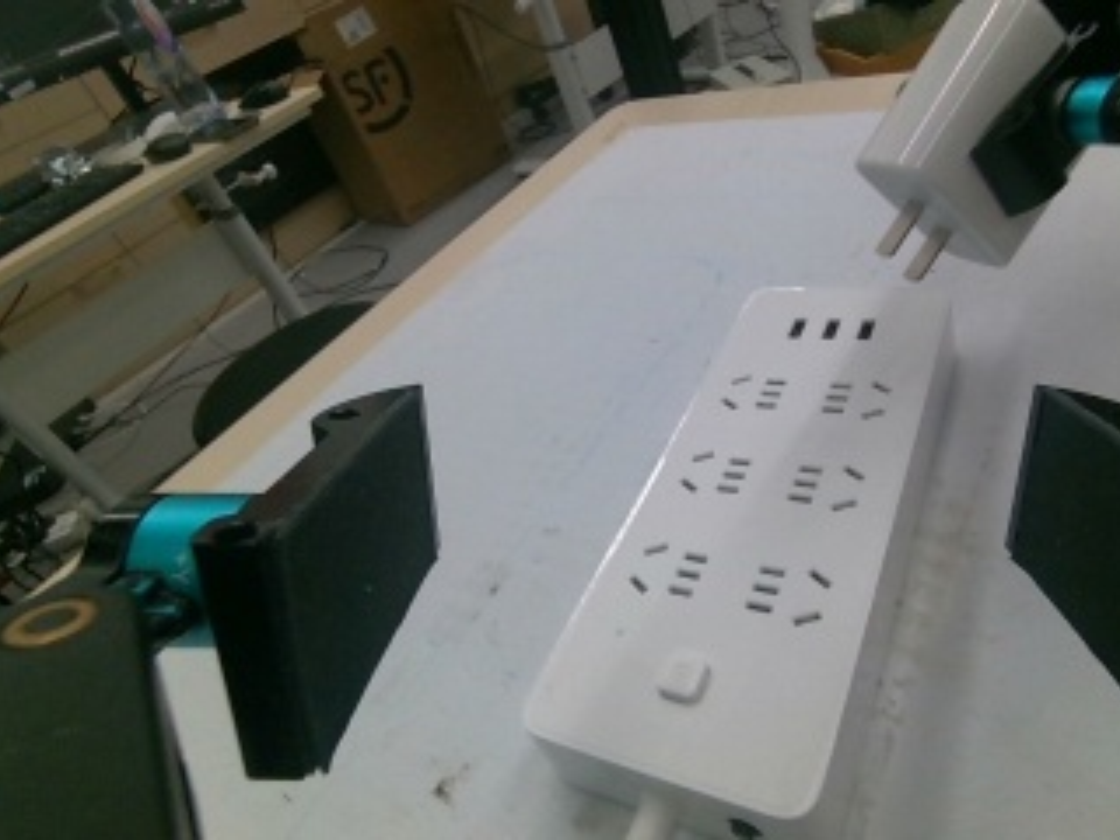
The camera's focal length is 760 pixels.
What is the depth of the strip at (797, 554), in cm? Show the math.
Actual size ≈ 9.0 cm
Opposite edges: (630, 511), (901, 582)
Size in pixels = √((901 - 630)² + (582 - 511)²) = 280 px
Depth = focal length · actual size / size in pixels = 760 · 9.0 / 280 = 24.4 cm
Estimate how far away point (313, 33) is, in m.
2.258
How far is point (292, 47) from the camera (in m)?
2.432
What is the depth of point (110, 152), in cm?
141.0
